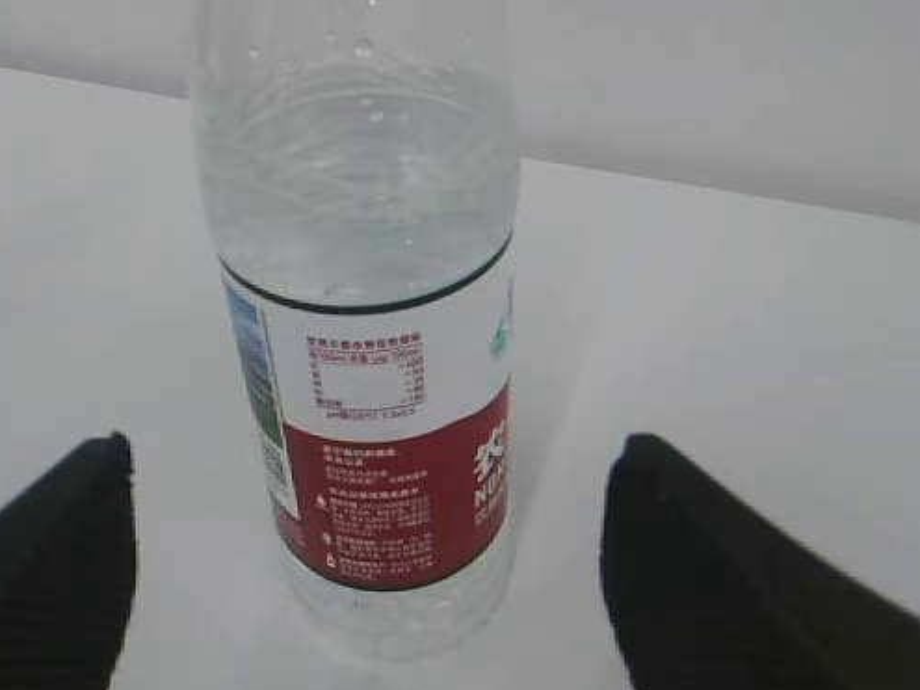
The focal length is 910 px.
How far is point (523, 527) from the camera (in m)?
0.280
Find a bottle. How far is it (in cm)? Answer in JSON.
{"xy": [361, 168], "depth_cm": 16.0}
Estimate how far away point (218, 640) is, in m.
0.256
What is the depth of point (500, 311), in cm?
18.9
